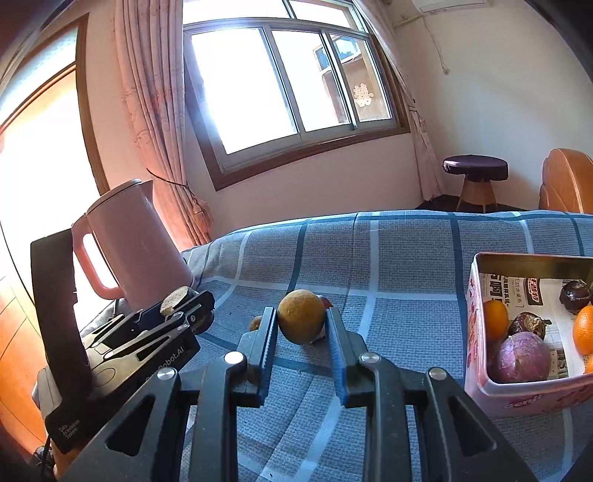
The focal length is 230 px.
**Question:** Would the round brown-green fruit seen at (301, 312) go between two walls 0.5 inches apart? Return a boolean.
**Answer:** False

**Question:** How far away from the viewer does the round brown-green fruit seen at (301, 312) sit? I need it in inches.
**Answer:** 4.4

